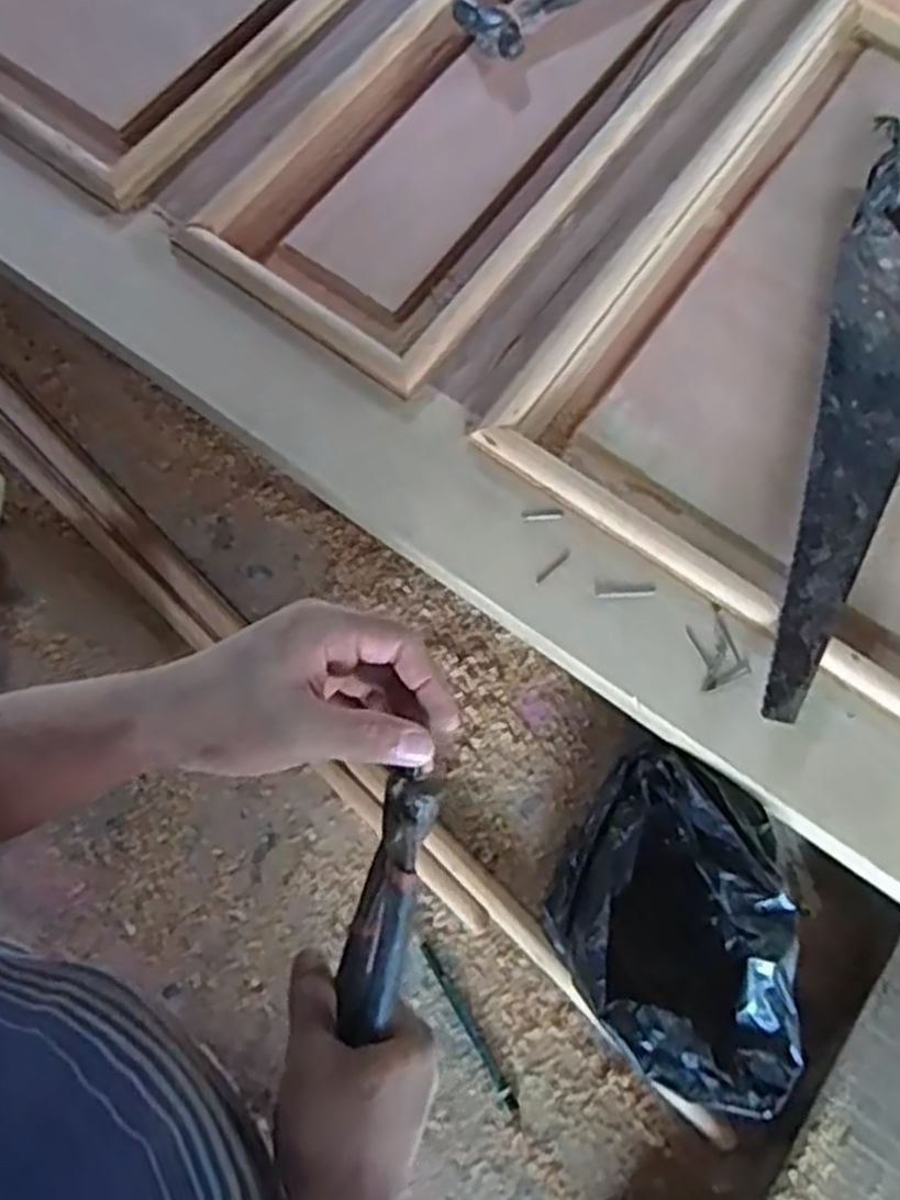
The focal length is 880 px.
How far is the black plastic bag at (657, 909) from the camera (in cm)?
56.2
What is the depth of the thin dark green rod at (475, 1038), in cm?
57.5
